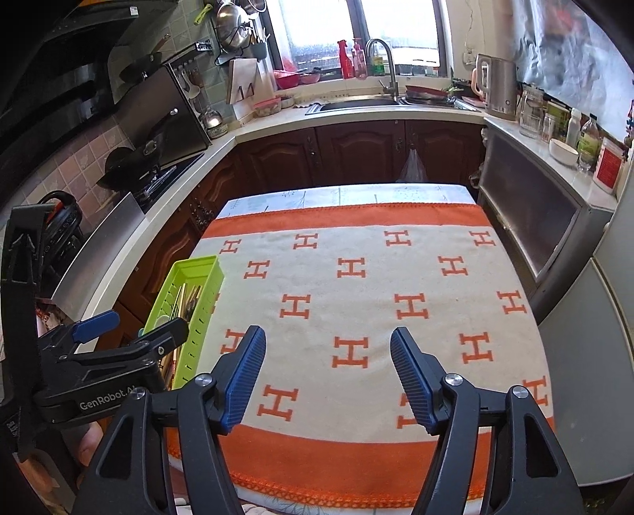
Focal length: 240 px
Operator: Estimate the camera's range to the spot at (262,109). A rough figure will do.
Robot: 1.06 metres.
Operator: Estimate the camera's range to the spot at (463,160). A rough figure will do.
Robot: 0.88 metres.
Operator: Estimate the camera's range to the spot at (255,87). A rough figure will do.
Robot: 1.03 metres.
Operator: Estimate the camera's range to the spot at (417,472). A rough figure will do.
Robot: 0.19 metres.
Operator: Estimate the camera's range to the spot at (468,343). A rough figure will do.
Robot: 0.29 metres.
Operator: Estimate the camera's range to the spot at (228,120). A rough figure will do.
Robot: 0.97 metres.
Operator: Tell me if the spot at (334,393) is nearer to the camera than 0.1 metres. Yes or no?
Robot: no
